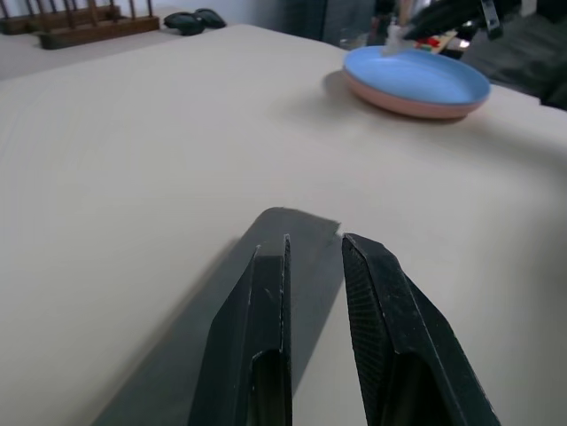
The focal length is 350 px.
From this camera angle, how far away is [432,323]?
64 mm

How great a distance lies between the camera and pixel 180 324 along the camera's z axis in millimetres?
175

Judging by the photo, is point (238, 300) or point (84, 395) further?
point (84, 395)

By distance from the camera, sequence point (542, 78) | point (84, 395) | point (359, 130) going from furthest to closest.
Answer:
1. point (542, 78)
2. point (359, 130)
3. point (84, 395)

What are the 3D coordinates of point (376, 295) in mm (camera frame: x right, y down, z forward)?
(18, 16, 68)

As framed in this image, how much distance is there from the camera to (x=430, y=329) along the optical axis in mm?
63

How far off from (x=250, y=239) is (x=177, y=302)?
56 millimetres

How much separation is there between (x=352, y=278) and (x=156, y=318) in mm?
130

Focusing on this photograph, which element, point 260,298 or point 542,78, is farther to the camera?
point 542,78

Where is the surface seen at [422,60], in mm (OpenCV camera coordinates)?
(209, -234, 526)

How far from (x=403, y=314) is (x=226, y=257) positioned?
15.6 centimetres

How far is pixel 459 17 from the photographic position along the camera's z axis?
321 millimetres

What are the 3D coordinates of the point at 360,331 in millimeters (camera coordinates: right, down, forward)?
(17, 26, 77)

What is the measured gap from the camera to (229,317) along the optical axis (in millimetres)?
67

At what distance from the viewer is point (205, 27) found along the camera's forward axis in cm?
67.3

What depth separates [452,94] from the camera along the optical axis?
46.2 cm

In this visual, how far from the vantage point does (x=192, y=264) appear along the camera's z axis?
0.684 feet

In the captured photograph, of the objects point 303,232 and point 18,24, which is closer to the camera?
point 303,232

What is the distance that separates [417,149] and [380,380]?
1.065 ft

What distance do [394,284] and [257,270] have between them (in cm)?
2.9

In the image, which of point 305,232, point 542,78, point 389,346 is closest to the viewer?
point 389,346

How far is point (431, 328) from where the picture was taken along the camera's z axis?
0.063 meters
